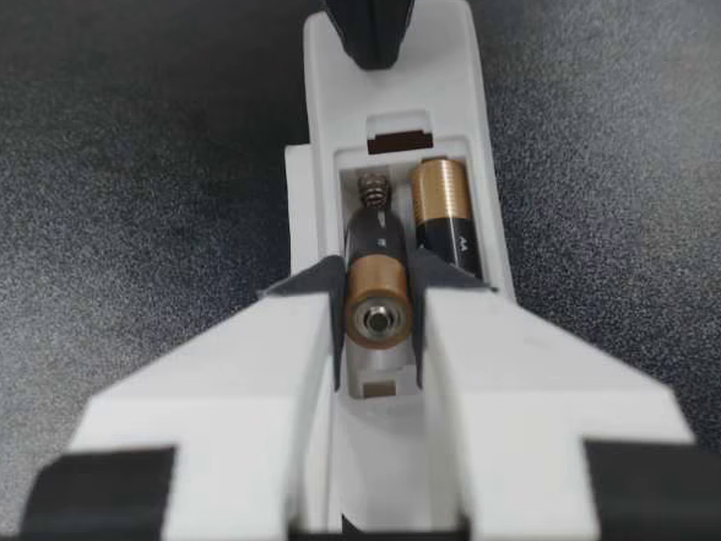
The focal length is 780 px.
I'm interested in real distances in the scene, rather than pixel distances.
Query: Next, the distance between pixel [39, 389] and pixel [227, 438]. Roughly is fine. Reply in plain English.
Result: Around 148 millimeters.
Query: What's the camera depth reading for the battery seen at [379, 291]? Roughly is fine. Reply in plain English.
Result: Depth: 121 millimeters.
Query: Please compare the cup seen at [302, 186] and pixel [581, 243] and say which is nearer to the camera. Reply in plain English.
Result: I can't see the cup here.
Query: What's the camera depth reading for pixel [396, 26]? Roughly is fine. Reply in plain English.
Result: Approximately 179 millimeters.
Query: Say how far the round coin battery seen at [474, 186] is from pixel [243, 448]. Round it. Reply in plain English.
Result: This photo doesn't show any round coin battery.
